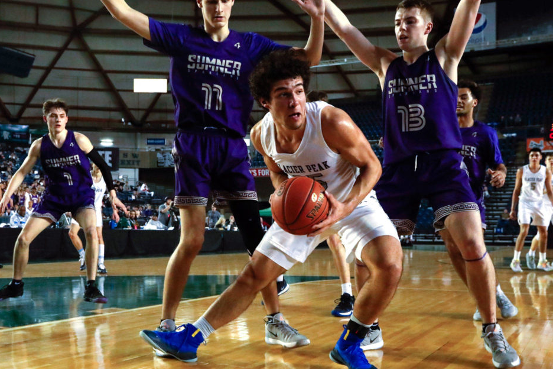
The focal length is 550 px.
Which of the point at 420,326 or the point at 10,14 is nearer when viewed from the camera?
the point at 420,326

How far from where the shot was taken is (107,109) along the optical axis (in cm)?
2826

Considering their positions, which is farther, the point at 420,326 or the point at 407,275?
the point at 407,275

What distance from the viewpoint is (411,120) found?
11.2 ft

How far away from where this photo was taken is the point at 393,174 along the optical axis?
3.49m

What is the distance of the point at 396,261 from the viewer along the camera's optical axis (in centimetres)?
270

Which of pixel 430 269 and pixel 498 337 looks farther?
pixel 430 269

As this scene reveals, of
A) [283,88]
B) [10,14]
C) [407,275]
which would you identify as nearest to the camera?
[283,88]

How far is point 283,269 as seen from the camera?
9.29 feet

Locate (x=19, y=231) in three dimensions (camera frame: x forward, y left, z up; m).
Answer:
(10.61, 4.96, -0.91)

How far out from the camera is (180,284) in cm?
318

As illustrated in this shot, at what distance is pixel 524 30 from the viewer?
21.9m

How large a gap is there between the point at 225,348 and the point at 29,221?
9.55ft

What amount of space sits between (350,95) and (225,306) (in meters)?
26.1

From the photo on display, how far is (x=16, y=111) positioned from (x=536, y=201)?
2462cm

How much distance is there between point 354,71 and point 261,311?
909 inches

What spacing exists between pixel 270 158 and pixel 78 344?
1634mm

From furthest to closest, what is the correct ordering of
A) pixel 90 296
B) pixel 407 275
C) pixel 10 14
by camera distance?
pixel 10 14
pixel 407 275
pixel 90 296

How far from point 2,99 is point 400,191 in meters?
26.8

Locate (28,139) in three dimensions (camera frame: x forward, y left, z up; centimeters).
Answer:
(2618, 1181, 215)

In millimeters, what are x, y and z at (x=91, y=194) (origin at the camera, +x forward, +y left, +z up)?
(5500, 1848, -98)

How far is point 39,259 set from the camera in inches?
428

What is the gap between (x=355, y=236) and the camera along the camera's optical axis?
9.29ft
